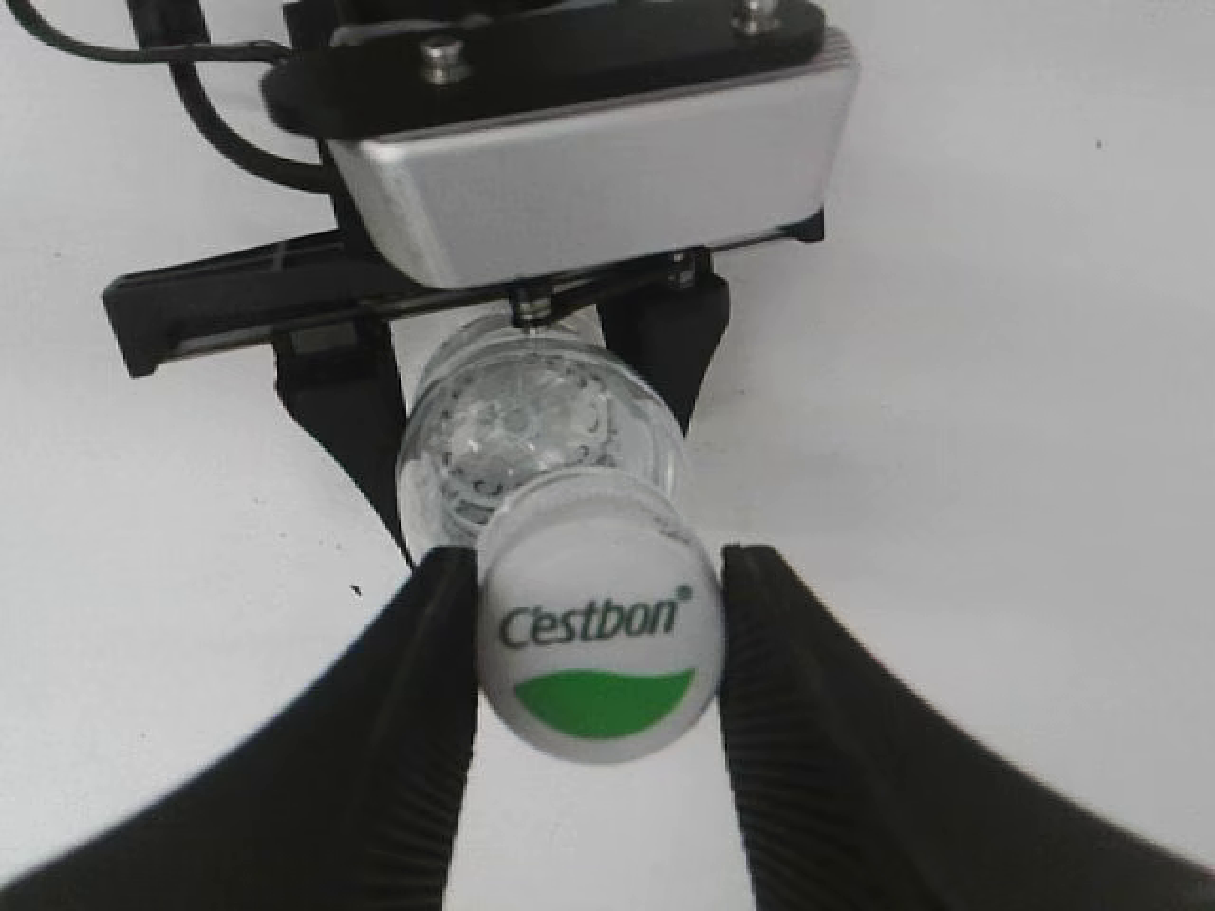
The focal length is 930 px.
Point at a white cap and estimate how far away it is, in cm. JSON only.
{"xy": [598, 638], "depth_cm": 10.8}
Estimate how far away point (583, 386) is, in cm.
17.6
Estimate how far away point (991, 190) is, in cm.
29.8
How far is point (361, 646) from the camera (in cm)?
9.2
